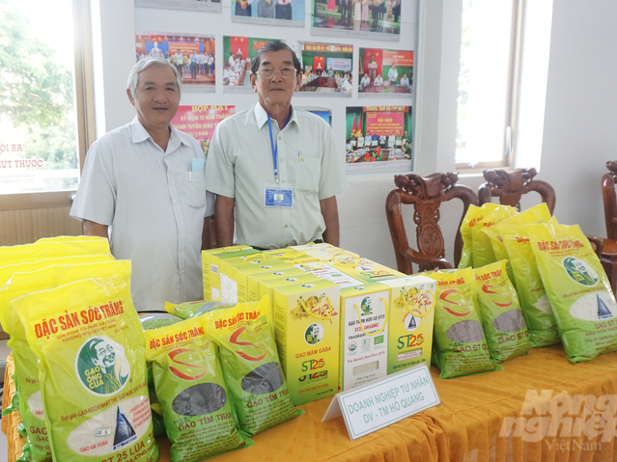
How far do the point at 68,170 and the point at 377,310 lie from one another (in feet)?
8.07

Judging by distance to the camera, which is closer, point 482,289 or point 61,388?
point 61,388

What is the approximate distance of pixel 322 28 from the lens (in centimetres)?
309

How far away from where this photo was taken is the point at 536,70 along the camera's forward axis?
3942 mm

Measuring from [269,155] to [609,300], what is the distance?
131 centimetres

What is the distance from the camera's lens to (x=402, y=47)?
339 cm

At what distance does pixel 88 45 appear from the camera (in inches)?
112

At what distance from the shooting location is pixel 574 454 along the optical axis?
133cm

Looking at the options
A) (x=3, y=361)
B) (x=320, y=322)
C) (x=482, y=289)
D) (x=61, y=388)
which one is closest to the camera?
(x=61, y=388)

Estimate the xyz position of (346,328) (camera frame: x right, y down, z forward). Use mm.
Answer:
(87, 226, 1152)

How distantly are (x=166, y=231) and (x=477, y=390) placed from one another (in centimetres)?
120

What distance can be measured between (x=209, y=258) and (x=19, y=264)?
518 mm

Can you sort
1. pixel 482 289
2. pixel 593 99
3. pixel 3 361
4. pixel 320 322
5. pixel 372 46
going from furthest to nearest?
pixel 593 99, pixel 372 46, pixel 3 361, pixel 482 289, pixel 320 322

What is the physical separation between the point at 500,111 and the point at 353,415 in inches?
148

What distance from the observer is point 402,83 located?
344 cm

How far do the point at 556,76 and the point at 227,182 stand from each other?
313 centimetres

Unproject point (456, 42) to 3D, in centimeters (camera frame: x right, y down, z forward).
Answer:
(104, -132, 348)

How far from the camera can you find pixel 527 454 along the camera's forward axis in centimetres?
125

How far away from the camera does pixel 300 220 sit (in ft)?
6.78

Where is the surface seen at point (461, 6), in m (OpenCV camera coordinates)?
(1.06, -1.56, 3.44)

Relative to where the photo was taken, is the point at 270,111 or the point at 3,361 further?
the point at 3,361

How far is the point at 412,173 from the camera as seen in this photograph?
11.2ft

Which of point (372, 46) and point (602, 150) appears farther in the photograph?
point (602, 150)
